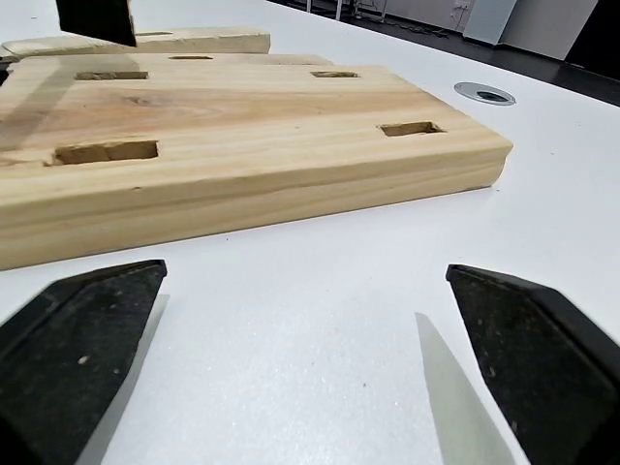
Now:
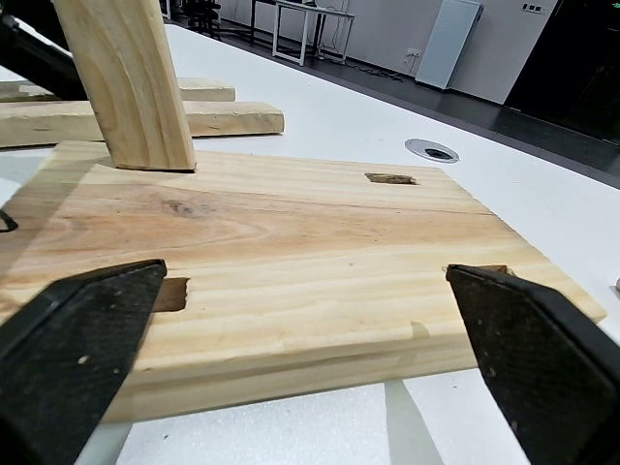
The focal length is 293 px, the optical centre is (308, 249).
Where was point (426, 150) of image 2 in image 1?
[478, 93]
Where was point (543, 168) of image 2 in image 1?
[611, 113]
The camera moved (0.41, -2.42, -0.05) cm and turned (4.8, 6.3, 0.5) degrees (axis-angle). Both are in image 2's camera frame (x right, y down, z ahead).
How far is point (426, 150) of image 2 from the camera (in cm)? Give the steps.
In image 1: (478, 93)
Lens distortion: small
Corrected for the turn = (478, 93) rotated by (-4.8, -6.3, -0.5) degrees = (431, 129)
Parallax in y = 129 - 150 = -21 px
Pixels from centre = 129 - 249 = -120 px
Depth = (focal length * move down - pixels from centre * move ahead) / parallax = (293 * (-2.42) - (-120) * (-0.05)) / (-21) = (-709.06 - 6) / (-21) = -715.06 / (-21) = 34.1 cm
